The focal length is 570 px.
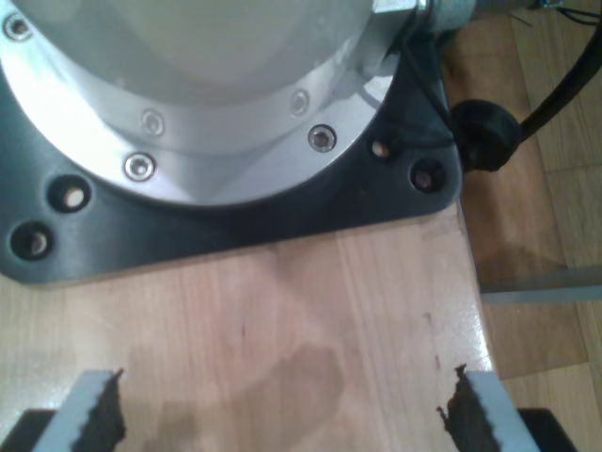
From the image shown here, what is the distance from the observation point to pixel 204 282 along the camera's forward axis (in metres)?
0.179

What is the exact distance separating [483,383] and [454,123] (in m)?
0.092

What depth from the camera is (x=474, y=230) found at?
98.8cm

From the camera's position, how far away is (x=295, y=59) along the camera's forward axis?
9.1cm

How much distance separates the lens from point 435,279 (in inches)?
7.36

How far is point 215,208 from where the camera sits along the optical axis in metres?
0.162

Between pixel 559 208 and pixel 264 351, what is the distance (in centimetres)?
95.6

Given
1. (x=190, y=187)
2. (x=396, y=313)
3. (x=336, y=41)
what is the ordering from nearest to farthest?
1. (x=336, y=41)
2. (x=190, y=187)
3. (x=396, y=313)

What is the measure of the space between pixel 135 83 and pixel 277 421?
0.120 meters

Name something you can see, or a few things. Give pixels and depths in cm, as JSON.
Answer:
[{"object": "bench", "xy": [311, 321], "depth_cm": 18.1}]

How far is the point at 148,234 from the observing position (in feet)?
0.565

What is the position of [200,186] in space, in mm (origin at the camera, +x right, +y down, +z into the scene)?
(-28, -12, 158)

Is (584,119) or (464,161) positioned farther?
(584,119)

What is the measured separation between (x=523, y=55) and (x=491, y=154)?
98.8cm

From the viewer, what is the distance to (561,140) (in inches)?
40.50

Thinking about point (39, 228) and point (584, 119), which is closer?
point (39, 228)

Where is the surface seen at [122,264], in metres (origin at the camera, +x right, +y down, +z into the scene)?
(-0.054, 0.010, 0.172)

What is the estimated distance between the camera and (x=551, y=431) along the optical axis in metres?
0.112
